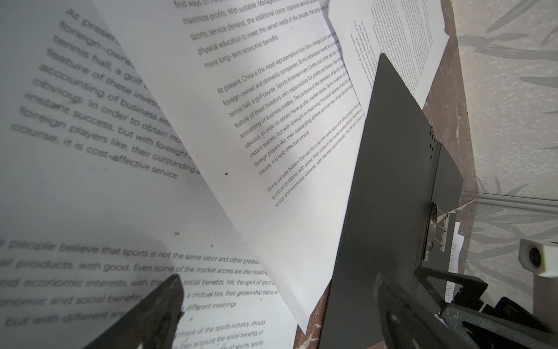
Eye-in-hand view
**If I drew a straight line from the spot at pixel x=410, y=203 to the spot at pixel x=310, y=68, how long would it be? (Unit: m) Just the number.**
0.260

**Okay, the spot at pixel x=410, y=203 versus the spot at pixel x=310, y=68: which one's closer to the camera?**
spot at pixel x=310, y=68

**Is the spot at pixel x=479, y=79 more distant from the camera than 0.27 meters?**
Yes.

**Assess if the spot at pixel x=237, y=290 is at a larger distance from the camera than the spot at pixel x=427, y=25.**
No.

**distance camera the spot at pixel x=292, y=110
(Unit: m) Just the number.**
0.144

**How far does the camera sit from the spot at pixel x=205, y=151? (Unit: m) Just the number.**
0.108

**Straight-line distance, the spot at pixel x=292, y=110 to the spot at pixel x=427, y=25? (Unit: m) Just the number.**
0.319

